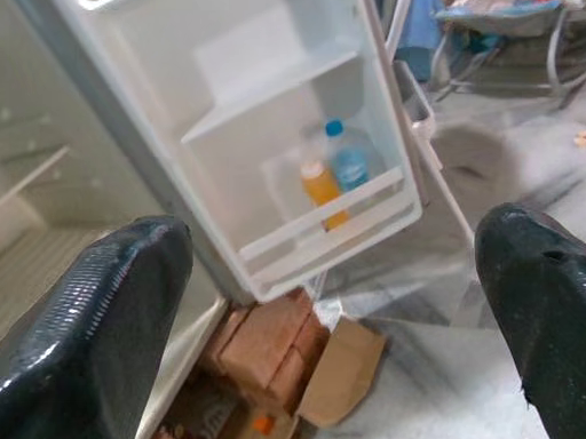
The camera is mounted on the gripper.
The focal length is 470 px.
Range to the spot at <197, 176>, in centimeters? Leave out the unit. 72.0
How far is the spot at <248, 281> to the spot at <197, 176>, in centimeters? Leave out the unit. 20.6
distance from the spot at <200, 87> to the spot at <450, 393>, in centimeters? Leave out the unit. 71.5
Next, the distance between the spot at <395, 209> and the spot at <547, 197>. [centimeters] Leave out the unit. 57.9
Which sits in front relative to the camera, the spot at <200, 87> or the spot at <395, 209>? spot at <200, 87>
